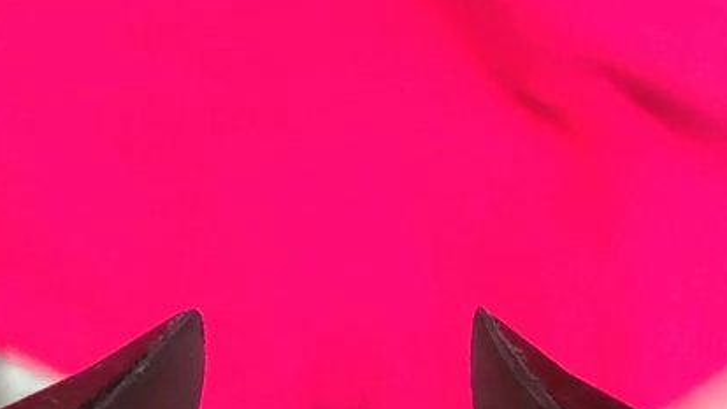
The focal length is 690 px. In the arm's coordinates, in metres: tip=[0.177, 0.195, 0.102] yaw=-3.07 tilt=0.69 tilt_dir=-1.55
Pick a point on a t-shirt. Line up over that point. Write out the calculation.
T-shirt: pixel (345, 37)
Spot straight below the gripper: (334, 249)
Offset right in the image ≈ 0.004 m
Offset up in the image ≈ 0.071 m
Image right, in the arm's axes = (cos(yaw), sin(yaw)) = (cos(-3.07), sin(-3.07)) = (-0.997, -0.072)
Image up, in the arm's axes = (-sin(yaw), cos(yaw)) = (0.072, -0.997)
Move = offset right × image right + offset up × image up = 0.004 × (-0.997, -0.072) + 0.071 × (0.072, -0.997) = (0.001, -0.071) m
Goal = tip + move = (0.177, 0.195) + (0.001, -0.071) = (0.178, 0.124) m
Distance to move = √(0.001² + (-0.071)²) = 0.071 m
Lined up before moving (within 0.02 m)? 0.071 ≥ 0.02, so no
